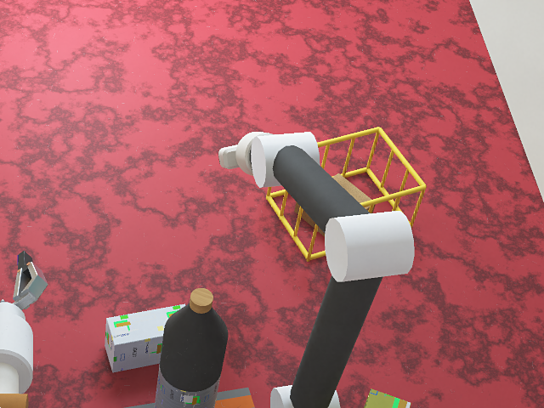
<question>Depth-wise, which is further back, the bottle at 192,355 or pixel 257,242?
a. pixel 257,242
b. the bottle at 192,355</question>
<answer>a</answer>
<question>Quick one: how much further out is pixel 9,222 than pixel 281,407?
a. 0.69 metres
b. 0.35 metres
c. 2.82 metres
d. 1.40 metres</question>
<answer>b</answer>
<question>Estimate how far the bottle at 192,355 lies from the box at 136,338 in the physical scene.
a. 0.14 metres
b. 0.08 metres
c. 0.23 metres</question>
<answer>c</answer>
<question>Does the gap between the lens and the box at 136,338 exceed 2.1 metres?
a. Yes
b. No</question>
<answer>b</answer>
<question>Is pixel 141,352 nearer the camera than pixel 393,235 is?
a. No
b. Yes</question>
<answer>a</answer>
